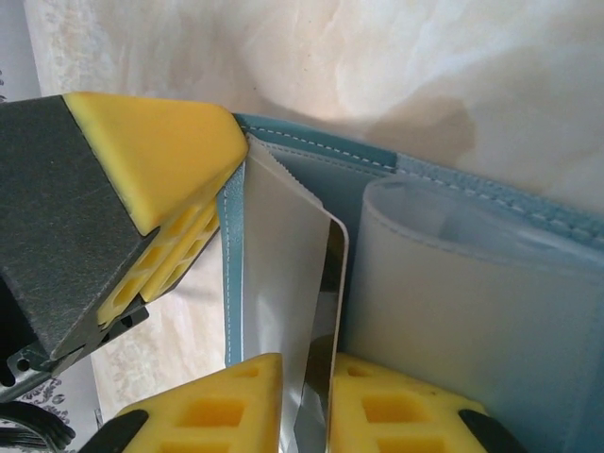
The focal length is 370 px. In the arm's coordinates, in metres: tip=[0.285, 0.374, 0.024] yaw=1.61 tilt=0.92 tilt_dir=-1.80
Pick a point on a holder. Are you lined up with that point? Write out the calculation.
Holder: pixel (311, 156)
Going straight down, the gripper lands at: (311, 367)
Error right in the image: about -0.010 m
Error up in the image: about 0.052 m
Image right, in the arm's axes = (cos(yaw), sin(yaw)) = (cos(1.61), sin(1.61)) = (-0.039, 0.999)
Image up, in the arm's axes = (-sin(yaw), cos(yaw)) = (-0.999, -0.039)
Move = error right * image right + error up * image up = -0.010 * (-0.039, 0.999) + 0.052 * (-0.999, -0.039) = (-0.052, -0.012) m
Target = tip + move = (0.285, 0.374) + (-0.052, -0.012) = (0.233, 0.362) m
Length of the move = sqrt((-0.052)^2 + (-0.012)^2) = 0.053 m
Lined up (within 0.02 m)? 0.053 >= 0.02, so no
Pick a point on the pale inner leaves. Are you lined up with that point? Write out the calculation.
Pale inner leaves: pixel (453, 312)
Going straight down, the gripper lands at: (311, 367)
Error right in the image: about 0.032 m
Error up in the image: about 0.026 m
Image right, in the arm's axes = (cos(yaw), sin(yaw)) = (cos(1.61), sin(1.61)) = (-0.039, 0.999)
Image up, in the arm's axes = (-sin(yaw), cos(yaw)) = (-0.999, -0.039)
Move = error right * image right + error up * image up = 0.032 * (-0.039, 0.999) + 0.026 * (-0.999, -0.039) = (-0.027, 0.031) m
Target = tip + move = (0.285, 0.374) + (-0.027, 0.031) = (0.258, 0.405) m
Length of the move = sqrt((-0.027)^2 + 0.031^2) = 0.041 m
Lined up (within 0.02 m)? 0.041 >= 0.02, so no
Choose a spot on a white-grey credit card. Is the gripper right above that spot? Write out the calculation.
White-grey credit card: pixel (278, 274)
Going straight down, the gripper lands at: (311, 367)
Error right in the image: about -0.017 m
Error up in the image: about 0.020 m
Image right, in the arm's axes = (cos(yaw), sin(yaw)) = (cos(1.61), sin(1.61)) = (-0.039, 0.999)
Image up, in the arm's axes = (-sin(yaw), cos(yaw)) = (-0.999, -0.039)
Move = error right * image right + error up * image up = -0.017 * (-0.039, 0.999) + 0.020 * (-0.999, -0.039) = (-0.019, -0.018) m
Target = tip + move = (0.285, 0.374) + (-0.019, -0.018) = (0.266, 0.356) m
Length of the move = sqrt((-0.019)^2 + (-0.018)^2) = 0.026 m
Lined up (within 0.02 m)? 0.026 >= 0.02, so no
